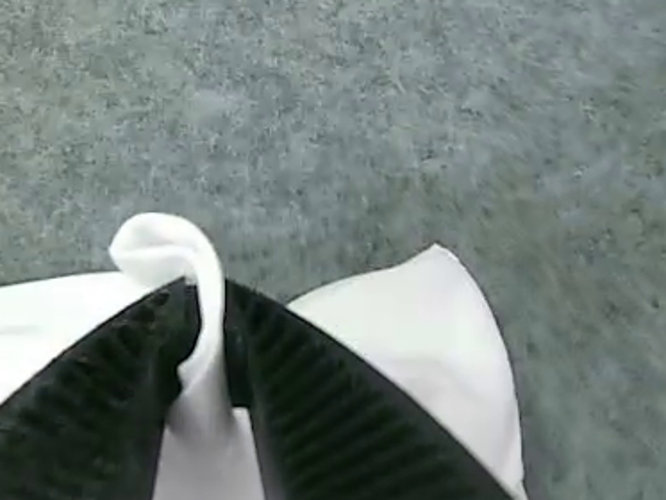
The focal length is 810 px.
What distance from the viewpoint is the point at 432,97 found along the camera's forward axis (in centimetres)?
27.4

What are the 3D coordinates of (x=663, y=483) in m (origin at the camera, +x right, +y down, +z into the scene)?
(0.099, 0.069, 0.261)

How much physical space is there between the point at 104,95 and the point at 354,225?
3.58 inches

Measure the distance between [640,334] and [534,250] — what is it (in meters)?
0.041

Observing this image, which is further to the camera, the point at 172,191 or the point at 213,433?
the point at 172,191

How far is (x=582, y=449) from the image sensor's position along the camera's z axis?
259 millimetres

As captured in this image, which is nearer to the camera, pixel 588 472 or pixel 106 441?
pixel 106 441

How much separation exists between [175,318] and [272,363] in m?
0.018

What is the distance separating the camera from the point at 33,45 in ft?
0.831

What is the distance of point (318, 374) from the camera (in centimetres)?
11.5

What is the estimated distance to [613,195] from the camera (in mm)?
279

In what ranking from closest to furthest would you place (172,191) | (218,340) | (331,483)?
(331,483), (218,340), (172,191)

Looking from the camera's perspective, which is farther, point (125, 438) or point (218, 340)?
point (218, 340)

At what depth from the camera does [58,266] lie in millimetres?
241

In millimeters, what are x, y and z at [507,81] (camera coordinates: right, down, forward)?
(60, -58, 281)

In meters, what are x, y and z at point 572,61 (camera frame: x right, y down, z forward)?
(0.083, -0.066, 0.286)

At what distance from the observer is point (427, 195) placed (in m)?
0.267

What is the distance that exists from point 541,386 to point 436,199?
0.216ft

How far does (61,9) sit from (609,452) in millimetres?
222

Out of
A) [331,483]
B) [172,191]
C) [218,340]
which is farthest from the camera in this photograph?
[172,191]

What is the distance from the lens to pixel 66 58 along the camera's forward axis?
254 mm

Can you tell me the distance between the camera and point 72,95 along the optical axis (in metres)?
0.252

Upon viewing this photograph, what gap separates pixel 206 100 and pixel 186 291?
135 millimetres
